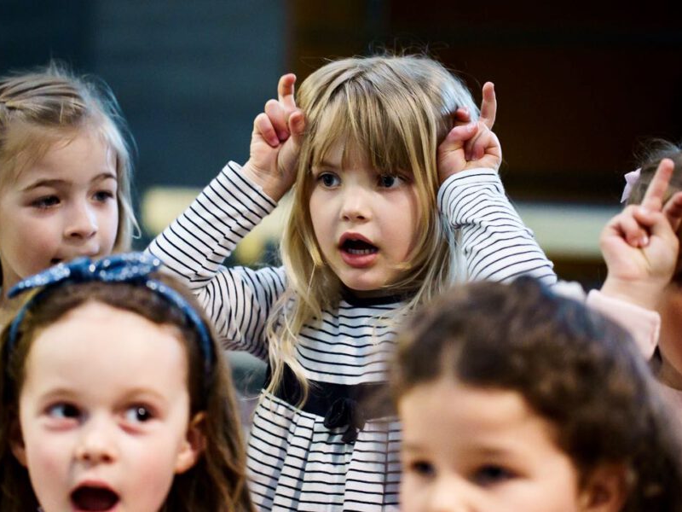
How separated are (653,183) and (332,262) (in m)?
1.00

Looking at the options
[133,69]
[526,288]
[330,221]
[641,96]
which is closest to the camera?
[526,288]

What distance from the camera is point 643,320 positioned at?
3.31 m

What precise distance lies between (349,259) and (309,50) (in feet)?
25.8

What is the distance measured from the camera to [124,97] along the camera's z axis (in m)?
9.68

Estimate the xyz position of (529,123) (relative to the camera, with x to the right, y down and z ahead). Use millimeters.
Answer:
(1051, -738, 13938)

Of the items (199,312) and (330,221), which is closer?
(199,312)

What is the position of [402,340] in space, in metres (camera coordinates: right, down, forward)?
(0.07, 0.10, 2.97)

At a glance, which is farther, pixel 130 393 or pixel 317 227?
pixel 317 227

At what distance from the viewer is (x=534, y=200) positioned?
12414 mm

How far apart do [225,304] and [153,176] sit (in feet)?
17.9

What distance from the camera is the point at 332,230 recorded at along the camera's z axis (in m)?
4.27

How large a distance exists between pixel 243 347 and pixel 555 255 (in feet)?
22.5

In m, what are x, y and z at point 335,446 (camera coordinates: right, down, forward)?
(-0.01, 0.32, 4.16)

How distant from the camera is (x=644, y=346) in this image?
10.9 feet

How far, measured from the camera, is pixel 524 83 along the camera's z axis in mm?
14001

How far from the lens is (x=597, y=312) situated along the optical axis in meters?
2.88

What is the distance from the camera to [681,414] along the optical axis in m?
3.54

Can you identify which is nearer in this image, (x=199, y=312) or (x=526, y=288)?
(x=526, y=288)

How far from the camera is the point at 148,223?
9.92 m

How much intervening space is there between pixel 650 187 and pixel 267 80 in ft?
22.1

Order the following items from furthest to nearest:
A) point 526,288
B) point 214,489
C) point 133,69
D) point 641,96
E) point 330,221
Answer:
point 641,96
point 133,69
point 330,221
point 214,489
point 526,288

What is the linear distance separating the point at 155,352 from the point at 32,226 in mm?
1479
